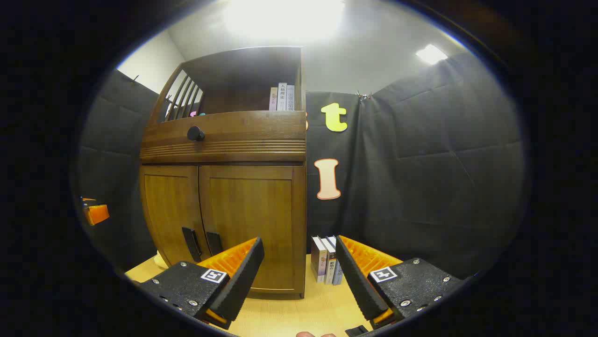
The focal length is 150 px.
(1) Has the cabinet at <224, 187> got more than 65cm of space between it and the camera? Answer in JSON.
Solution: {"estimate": false}
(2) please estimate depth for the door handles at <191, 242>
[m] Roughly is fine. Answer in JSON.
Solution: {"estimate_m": 0.29}
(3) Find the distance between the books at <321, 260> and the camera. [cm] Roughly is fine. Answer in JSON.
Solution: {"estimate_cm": 47}
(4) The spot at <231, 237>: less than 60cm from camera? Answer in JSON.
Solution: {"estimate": true}
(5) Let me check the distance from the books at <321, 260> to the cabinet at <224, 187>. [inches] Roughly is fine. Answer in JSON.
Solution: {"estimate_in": 18}
